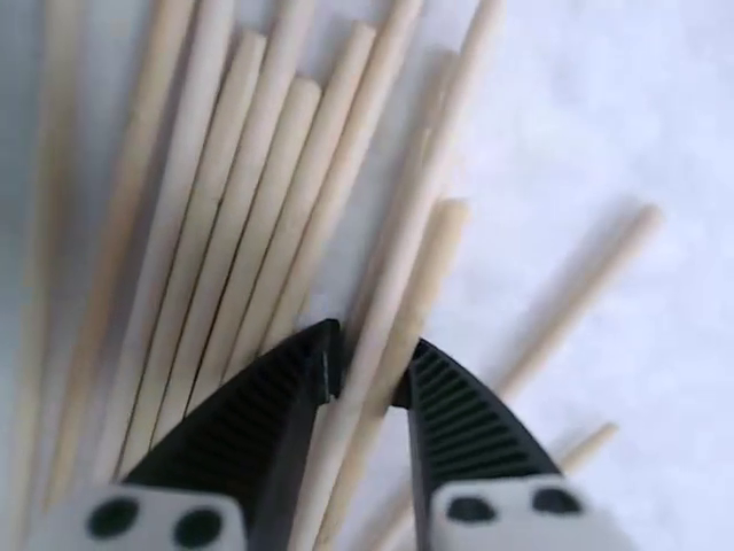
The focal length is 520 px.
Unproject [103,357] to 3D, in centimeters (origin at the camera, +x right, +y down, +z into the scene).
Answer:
(-7.4, 2.2, 14.0)

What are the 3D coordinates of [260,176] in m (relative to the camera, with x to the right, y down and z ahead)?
(-0.027, -0.023, 0.119)

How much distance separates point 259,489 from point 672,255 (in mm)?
114

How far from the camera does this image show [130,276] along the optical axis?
0.130m

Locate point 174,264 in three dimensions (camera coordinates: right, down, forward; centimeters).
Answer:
(-4.9, -0.3, 12.4)

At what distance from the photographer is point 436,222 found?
124 mm

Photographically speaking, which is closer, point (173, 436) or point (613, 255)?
point (173, 436)

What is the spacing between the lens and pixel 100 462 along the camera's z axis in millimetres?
150

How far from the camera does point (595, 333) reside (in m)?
0.143

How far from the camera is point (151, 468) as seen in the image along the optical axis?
0.282ft

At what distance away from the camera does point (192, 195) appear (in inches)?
4.64

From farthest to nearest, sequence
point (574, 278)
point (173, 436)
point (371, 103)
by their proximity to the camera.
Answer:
point (574, 278) → point (371, 103) → point (173, 436)

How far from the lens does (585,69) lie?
112 mm

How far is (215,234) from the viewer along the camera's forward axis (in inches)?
4.79

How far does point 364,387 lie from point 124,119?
8.4 cm

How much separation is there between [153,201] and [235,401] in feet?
0.173

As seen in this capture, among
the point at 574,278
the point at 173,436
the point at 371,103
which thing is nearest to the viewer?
the point at 173,436

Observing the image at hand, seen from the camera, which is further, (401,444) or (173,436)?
(401,444)

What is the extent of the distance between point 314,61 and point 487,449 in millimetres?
87

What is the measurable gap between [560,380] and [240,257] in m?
0.097

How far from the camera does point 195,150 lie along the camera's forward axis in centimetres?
11.3

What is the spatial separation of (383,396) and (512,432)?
0.046 metres

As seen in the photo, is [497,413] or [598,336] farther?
[598,336]
